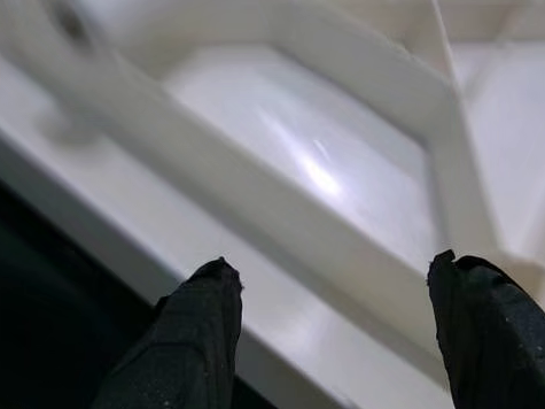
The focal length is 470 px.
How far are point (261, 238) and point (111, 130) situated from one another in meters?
0.07

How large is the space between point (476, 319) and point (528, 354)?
15 millimetres

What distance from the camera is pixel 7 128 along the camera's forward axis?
16.6 cm

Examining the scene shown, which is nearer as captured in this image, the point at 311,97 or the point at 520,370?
the point at 520,370

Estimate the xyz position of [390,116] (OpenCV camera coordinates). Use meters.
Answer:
(0.054, -0.039, 0.210)

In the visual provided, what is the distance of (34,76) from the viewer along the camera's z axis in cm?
18.3

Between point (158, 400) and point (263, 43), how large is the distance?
18.8cm

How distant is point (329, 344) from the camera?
135mm

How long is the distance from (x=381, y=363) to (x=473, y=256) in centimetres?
5.3

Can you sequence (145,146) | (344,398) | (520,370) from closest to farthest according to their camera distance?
1. (520,370)
2. (344,398)
3. (145,146)

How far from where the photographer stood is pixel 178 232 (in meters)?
0.15

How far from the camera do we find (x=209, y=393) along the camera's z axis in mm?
72

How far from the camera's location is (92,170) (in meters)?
0.16

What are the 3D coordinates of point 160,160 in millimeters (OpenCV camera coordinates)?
(-40, -16, 170)

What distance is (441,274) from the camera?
0.312ft

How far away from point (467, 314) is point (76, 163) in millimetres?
136

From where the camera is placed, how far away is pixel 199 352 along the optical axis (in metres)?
0.07

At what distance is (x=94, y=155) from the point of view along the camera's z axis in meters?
0.17

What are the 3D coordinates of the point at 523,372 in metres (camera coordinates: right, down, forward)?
(0.035, 0.023, 0.061)

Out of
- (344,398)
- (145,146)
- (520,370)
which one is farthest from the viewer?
(145,146)

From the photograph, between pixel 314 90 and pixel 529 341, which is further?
pixel 314 90

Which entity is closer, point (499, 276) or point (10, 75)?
point (499, 276)

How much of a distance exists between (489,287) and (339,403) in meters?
0.06
